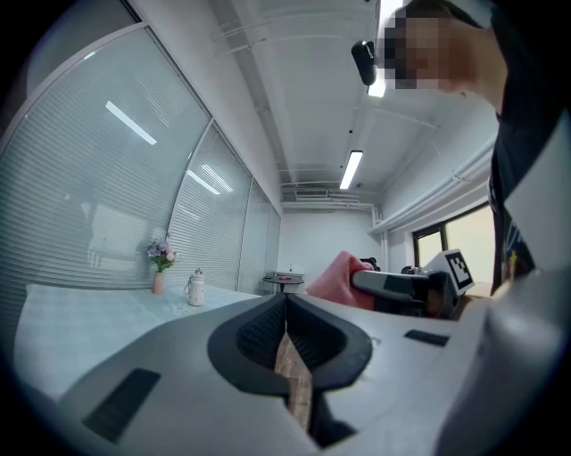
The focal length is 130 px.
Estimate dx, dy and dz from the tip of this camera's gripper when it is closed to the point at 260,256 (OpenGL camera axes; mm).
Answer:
(-491, -525, -2406)

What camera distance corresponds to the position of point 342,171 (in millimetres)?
3270

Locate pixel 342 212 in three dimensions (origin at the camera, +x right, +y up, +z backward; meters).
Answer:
(1.807, 0.463, -4.079)

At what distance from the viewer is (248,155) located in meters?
1.882

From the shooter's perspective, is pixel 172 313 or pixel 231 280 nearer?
pixel 172 313

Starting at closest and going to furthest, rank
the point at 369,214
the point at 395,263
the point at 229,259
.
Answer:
the point at 229,259, the point at 395,263, the point at 369,214

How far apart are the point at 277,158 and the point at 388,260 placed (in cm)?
408.0

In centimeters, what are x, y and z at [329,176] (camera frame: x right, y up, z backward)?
(125.0, 141.9, -356.4)

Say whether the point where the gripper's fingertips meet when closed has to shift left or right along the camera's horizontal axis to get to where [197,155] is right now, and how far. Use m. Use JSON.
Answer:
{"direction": "left", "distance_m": 0.797}

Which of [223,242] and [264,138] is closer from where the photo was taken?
[223,242]

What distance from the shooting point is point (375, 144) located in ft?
7.180

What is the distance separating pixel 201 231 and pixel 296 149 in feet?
8.716

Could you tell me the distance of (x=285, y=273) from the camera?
359.9 cm

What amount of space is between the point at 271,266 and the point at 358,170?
3.261m

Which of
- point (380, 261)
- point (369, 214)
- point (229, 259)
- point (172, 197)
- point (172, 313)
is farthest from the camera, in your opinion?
point (369, 214)

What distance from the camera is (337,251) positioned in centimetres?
371.7

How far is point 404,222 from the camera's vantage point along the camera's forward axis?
265.7cm

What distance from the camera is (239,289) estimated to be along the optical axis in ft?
5.774

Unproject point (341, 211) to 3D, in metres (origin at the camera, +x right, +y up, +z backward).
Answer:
(1.784, 0.493, -4.096)

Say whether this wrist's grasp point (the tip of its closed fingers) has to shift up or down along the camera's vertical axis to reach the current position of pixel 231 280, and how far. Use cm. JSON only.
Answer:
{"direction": "down", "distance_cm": 64.0}

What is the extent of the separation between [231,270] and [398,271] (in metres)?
3.716

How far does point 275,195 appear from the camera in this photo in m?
3.431

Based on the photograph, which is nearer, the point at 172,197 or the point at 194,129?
the point at 172,197

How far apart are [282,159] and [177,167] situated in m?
2.816

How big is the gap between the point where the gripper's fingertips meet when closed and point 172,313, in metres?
0.685

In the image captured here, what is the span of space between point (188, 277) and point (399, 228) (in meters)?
4.229

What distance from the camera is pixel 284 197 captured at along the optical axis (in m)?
4.243
